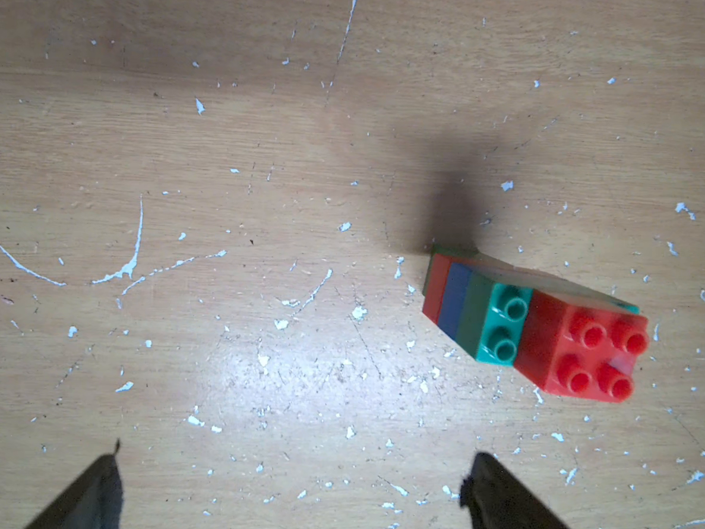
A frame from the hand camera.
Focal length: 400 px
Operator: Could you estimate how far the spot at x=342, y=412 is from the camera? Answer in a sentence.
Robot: The spot at x=342, y=412 sits 10.9 inches from the camera.
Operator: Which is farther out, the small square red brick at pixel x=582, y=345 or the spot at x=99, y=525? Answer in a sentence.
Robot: In this photo, of the small square red brick at pixel x=582, y=345 and the spot at x=99, y=525, the more distant one is the small square red brick at pixel x=582, y=345.
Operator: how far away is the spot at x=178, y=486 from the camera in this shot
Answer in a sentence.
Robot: Looking through the camera, the spot at x=178, y=486 is about 10.3 inches away.
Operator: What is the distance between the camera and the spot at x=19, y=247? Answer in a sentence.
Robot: The camera is separated from the spot at x=19, y=247 by 8.0 inches.
